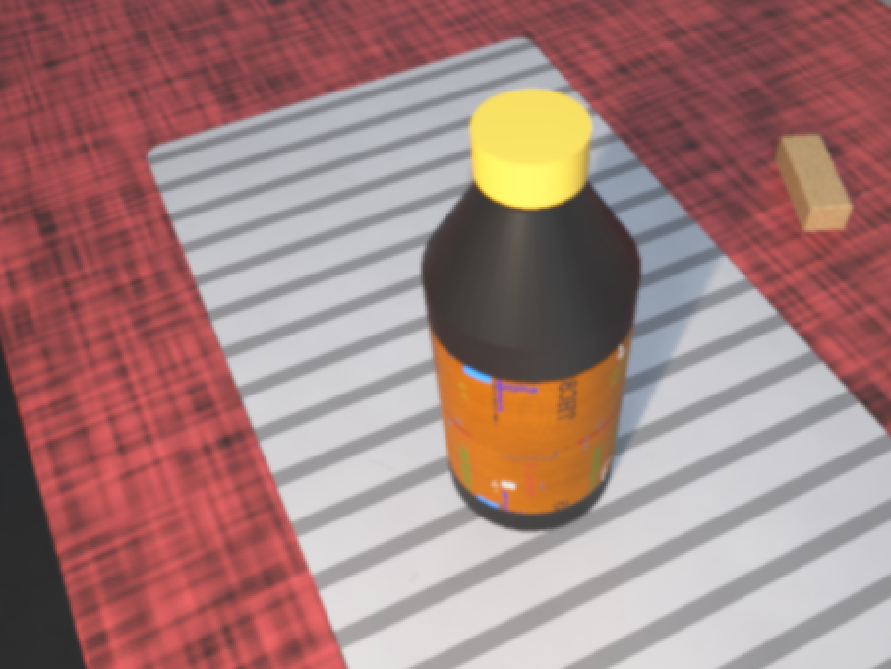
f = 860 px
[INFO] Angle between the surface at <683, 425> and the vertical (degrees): 90
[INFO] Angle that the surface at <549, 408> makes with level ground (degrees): 90
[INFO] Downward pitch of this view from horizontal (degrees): 50
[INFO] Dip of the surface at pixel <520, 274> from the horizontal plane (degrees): 58
